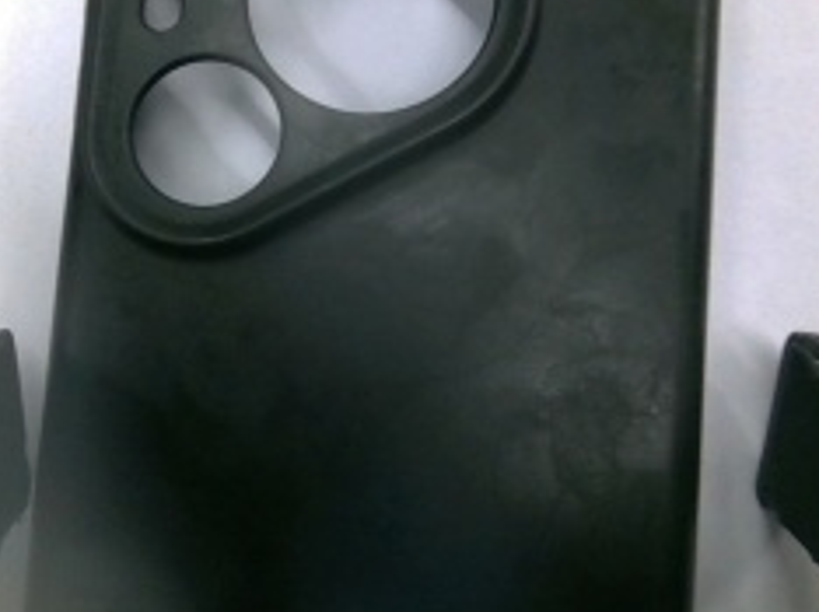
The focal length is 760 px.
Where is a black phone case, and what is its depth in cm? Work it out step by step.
Position in the image: (386, 361)
Opposite edges: (57, 294), (700, 321)
Apparent size = √((700 - 57)² + (321 - 294)²) = 644 px
True size ≈ 7.6 cm
Depth = focal length · true size / apparent size = 760 · 7.6 / 644 = 9.0 cm
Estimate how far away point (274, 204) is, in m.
0.091
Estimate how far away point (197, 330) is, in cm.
9.2
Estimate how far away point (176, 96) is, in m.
0.102
